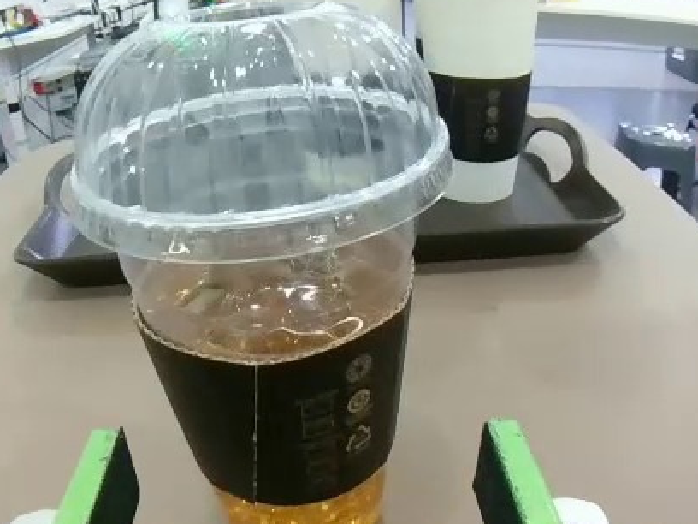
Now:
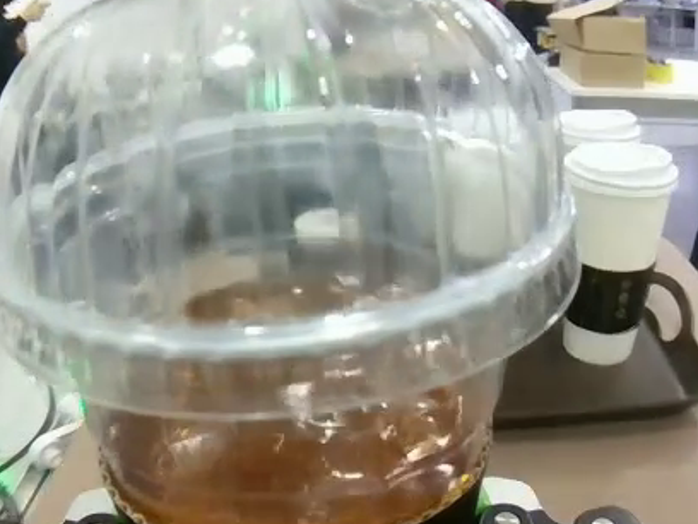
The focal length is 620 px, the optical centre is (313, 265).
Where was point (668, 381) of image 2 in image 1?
[558, 217]
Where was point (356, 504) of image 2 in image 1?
moved
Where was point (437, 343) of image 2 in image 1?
moved
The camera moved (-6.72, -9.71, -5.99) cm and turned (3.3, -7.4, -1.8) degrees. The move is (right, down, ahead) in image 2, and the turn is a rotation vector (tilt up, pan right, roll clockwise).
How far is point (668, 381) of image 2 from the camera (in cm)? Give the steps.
Same point in image 1: (558, 217)
Lens distortion: too large to triangulate
Depth ≈ 43.9 cm
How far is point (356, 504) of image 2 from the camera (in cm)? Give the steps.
Same point in image 1: it moved, so can't triangulate
Depth ≈ 8.4 cm
